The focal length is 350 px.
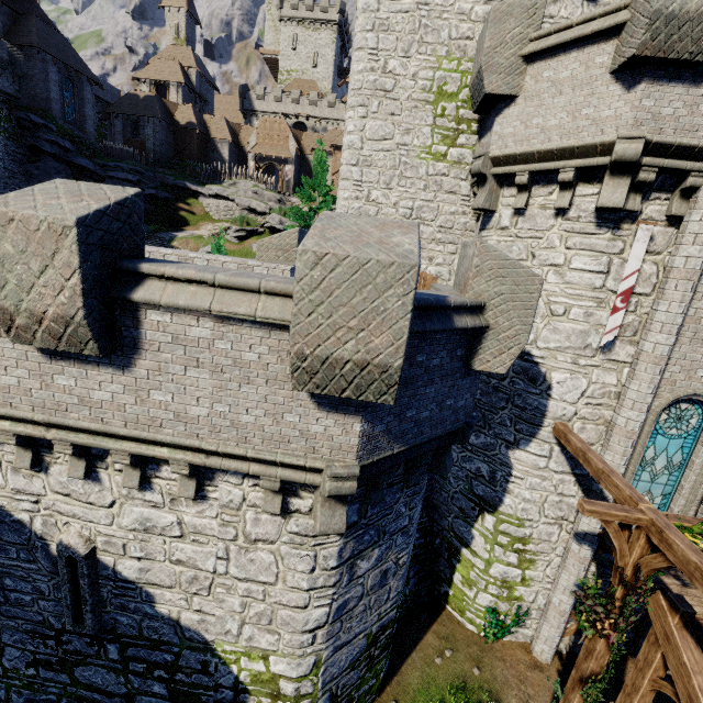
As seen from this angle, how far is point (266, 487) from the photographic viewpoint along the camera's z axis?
18.3ft

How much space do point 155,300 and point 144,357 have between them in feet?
2.99

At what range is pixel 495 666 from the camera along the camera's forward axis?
35.2ft

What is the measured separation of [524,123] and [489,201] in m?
1.88

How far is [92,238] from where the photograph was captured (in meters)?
4.38

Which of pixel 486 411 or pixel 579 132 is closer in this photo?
pixel 579 132

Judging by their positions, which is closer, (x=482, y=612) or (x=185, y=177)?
(x=482, y=612)

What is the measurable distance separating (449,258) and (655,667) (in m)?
11.0

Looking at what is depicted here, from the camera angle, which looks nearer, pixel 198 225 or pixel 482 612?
pixel 482 612

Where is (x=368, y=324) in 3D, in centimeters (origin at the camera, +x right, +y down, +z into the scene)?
(19, -31, 399)

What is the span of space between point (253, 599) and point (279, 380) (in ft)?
15.5

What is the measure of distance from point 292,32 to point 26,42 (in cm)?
4503

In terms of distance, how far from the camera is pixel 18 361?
208 inches

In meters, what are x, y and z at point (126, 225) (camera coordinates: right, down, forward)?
(-3.14, -1.76, 4.91)

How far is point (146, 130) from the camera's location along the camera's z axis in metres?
42.2

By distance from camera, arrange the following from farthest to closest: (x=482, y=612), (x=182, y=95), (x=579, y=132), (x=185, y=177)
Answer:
(x=182, y=95) → (x=185, y=177) → (x=482, y=612) → (x=579, y=132)

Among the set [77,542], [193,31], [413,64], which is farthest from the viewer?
[193,31]

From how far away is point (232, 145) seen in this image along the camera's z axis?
4853 centimetres

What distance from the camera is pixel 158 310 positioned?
4.86m

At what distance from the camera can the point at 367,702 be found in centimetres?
926

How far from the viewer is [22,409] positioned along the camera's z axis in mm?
5504

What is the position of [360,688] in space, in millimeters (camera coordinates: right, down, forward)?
(233, 8388, 8758)

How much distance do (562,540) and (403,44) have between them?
50.5 ft
